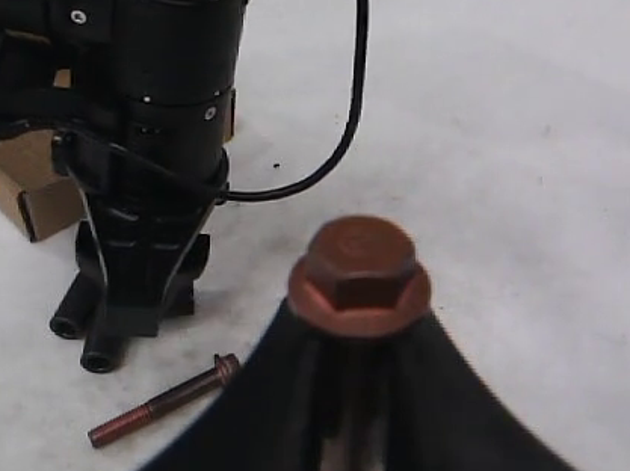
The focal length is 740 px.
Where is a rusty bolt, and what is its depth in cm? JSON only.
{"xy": [357, 284], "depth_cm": 9.5}
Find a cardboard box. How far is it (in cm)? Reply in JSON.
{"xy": [41, 204], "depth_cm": 42.5}
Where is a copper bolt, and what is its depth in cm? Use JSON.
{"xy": [222, 363], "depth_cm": 36.9}
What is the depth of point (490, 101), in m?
0.580
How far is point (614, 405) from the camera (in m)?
0.380
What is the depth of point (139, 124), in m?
0.283
